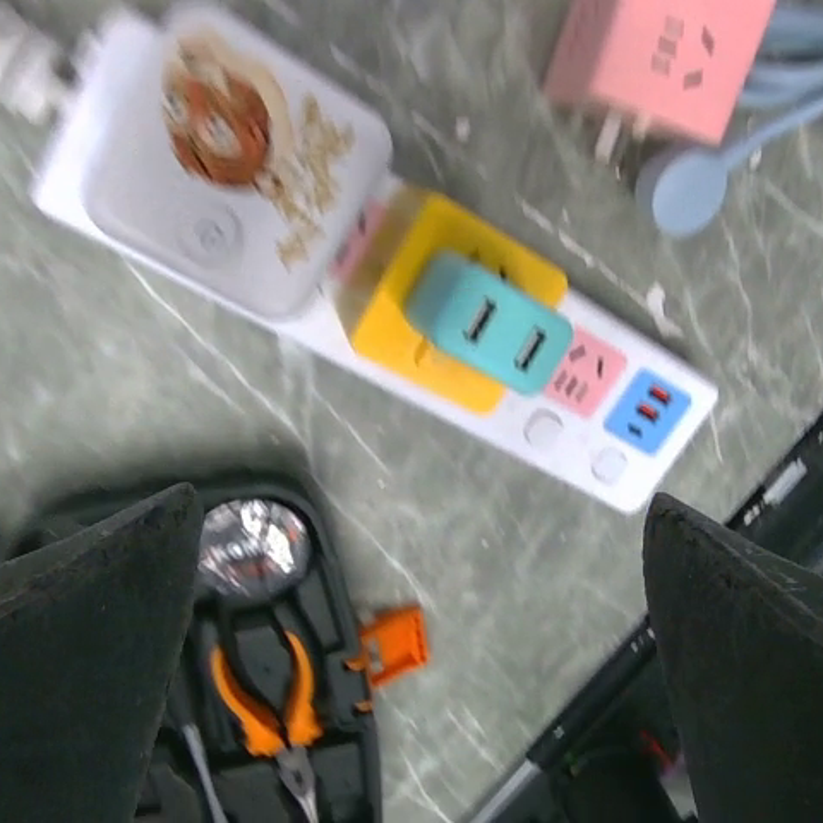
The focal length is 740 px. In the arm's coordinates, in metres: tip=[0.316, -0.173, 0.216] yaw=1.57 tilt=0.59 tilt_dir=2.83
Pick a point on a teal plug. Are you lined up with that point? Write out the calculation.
Teal plug: pixel (482, 321)
Going straight down, the gripper lands at: (371, 361)
Error right in the picture ≈ 0.028 m
Error up in the picture ≈ 0.022 m
Picture right, in the arm's axes = (cos(yaw), sin(yaw)) = (cos(1.57), sin(1.57)) = (0.001, 1.000)
Picture up, in the arm's axes = (-sin(yaw), cos(yaw)) = (-1.000, 0.001)
Move = error right × picture right + error up × picture up = 0.028 × (0.001, 1.000) + 0.022 × (-1.000, 0.001) = (-0.022, 0.028) m
New position = tip + move = (0.316, -0.173) + (-0.022, 0.028) = (0.294, -0.145) m
Length of the move = √((-0.022)² + 0.028²) = 0.036 m
Lined up (within 0.02 m)? 0.036 ≥ 0.02, so no
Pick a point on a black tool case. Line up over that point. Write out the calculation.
Black tool case: pixel (259, 789)
Going straight down, the gripper lands at: (371, 361)
Error right in the picture ≈ -0.061 m
Error up in the picture ≈ -0.259 m
Picture right, in the arm's axes = (cos(yaw), sin(yaw)) = (cos(1.57), sin(1.57)) = (0.001, 1.000)
Picture up, in the arm's axes = (-sin(yaw), cos(yaw)) = (-1.000, 0.001)
Move = error right × picture right + error up × picture up = -0.061 × (0.001, 1.000) + (-0.259) × (-1.000, 0.001) = (0.259, -0.061) m
New position = tip + move = (0.316, -0.173) + (0.259, -0.061) = (0.575, -0.234) m
Length of the move = √(0.259² + (-0.061)²) = 0.266 m
Lined up already (within 0.02 m)? 0.266 ≥ 0.02, so no
